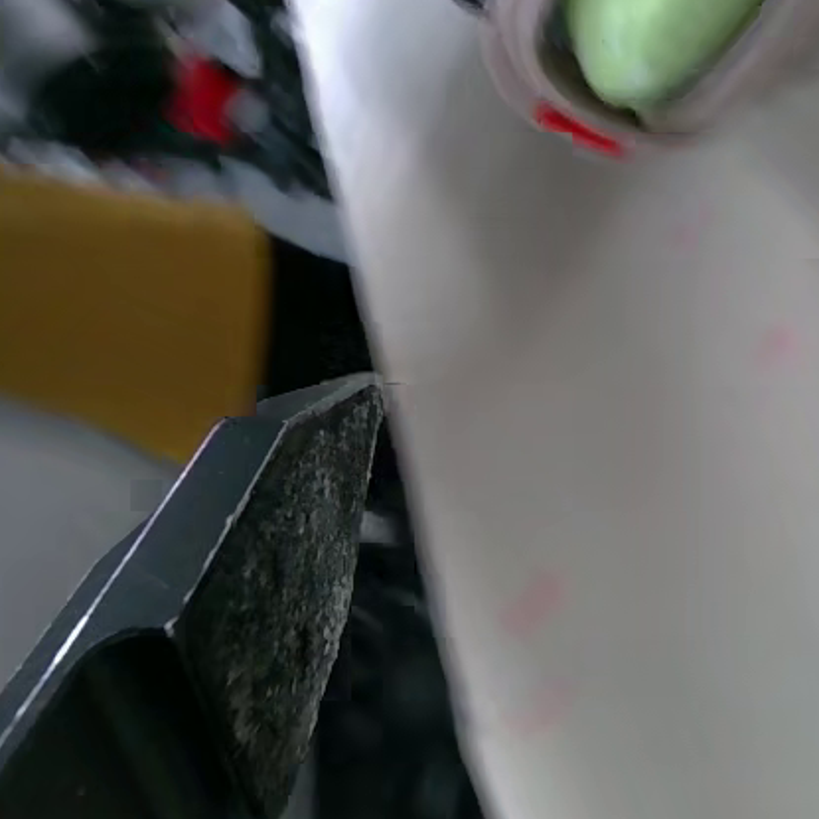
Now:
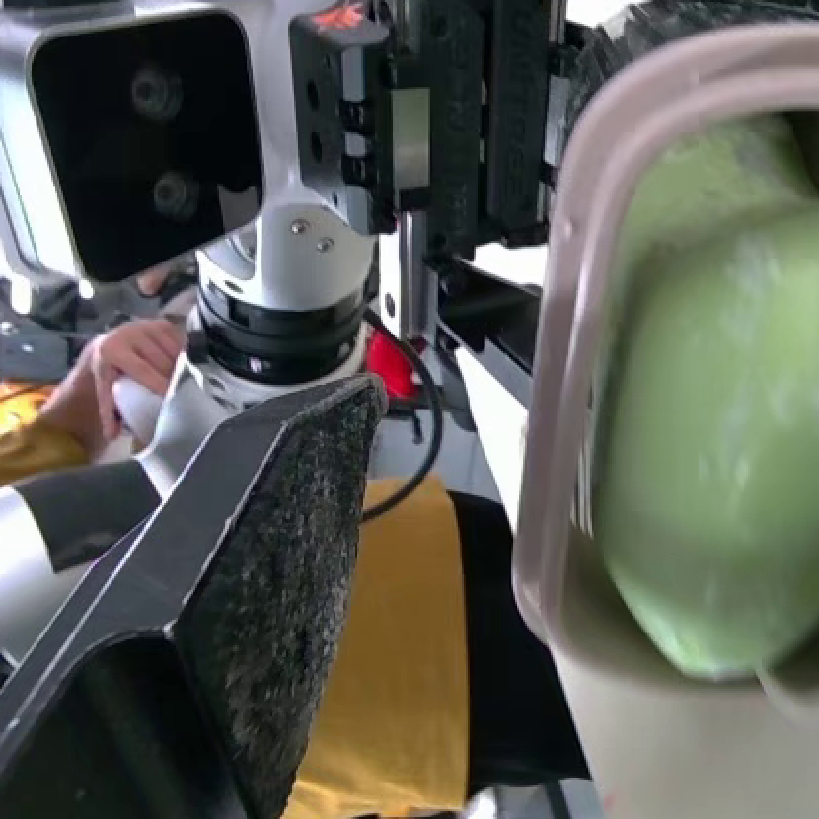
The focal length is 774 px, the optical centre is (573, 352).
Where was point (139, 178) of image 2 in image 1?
out of view
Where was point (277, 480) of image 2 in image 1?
on the gripper
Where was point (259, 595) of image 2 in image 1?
on the gripper
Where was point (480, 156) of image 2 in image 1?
out of view
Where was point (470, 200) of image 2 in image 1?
out of view
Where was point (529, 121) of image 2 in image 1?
out of view
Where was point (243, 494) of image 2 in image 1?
on the gripper
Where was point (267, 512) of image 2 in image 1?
on the gripper
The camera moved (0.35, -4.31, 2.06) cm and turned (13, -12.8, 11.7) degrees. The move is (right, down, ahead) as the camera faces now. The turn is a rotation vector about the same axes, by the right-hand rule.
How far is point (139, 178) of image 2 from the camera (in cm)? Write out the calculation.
Same point in image 1: out of view, so can't triangulate
Depth ≈ 12.4 cm
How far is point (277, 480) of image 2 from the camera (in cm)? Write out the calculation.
Same point in image 1: it moves with the camera, so can't triangulate
Depth ≈ 6.9 cm
